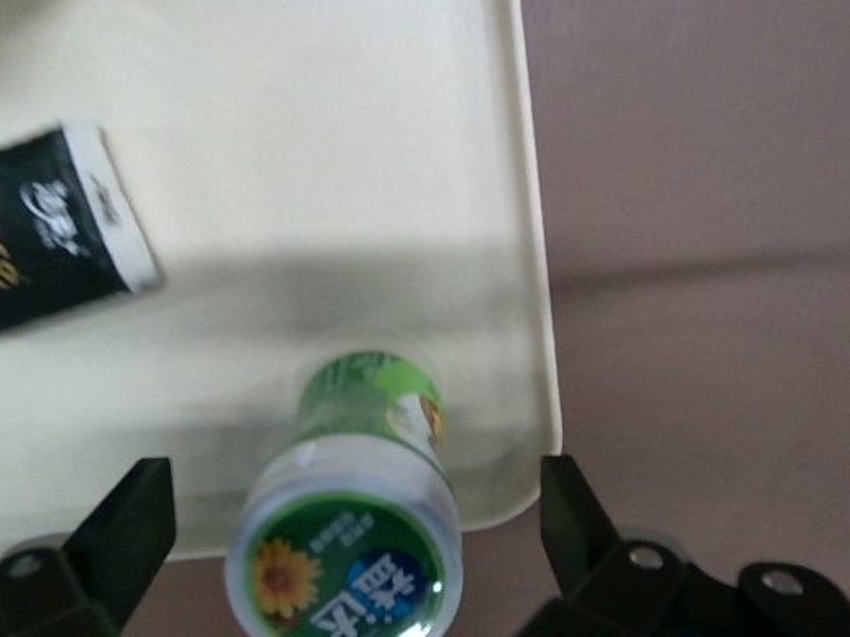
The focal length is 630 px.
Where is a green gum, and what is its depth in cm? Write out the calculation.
Location: (351, 509)
Endpoints: (249, 494), (452, 494)
Apparent size = 452 − 249 = 203 px
Actual size ≈ 4.7 cm
Depth = focal length × actual size / apparent size = 630 × 4.7 / 203 = 14.6 cm
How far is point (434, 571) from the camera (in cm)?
13.7
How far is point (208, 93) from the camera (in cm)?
20.3
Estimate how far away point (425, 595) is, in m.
0.137
